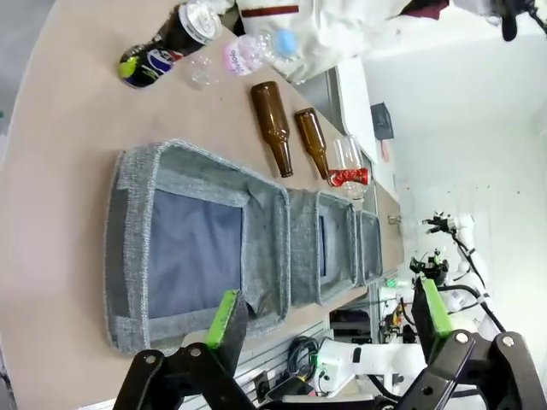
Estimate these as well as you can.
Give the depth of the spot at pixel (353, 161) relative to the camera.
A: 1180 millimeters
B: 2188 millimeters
A
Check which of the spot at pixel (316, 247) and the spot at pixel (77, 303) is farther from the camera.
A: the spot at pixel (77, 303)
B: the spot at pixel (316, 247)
B
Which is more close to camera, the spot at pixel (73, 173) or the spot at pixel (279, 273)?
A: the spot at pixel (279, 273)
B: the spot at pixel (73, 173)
B
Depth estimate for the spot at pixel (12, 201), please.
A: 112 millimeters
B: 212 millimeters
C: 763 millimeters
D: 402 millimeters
B
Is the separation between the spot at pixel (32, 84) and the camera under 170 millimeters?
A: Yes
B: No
B
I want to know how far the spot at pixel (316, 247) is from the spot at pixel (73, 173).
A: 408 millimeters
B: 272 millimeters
A
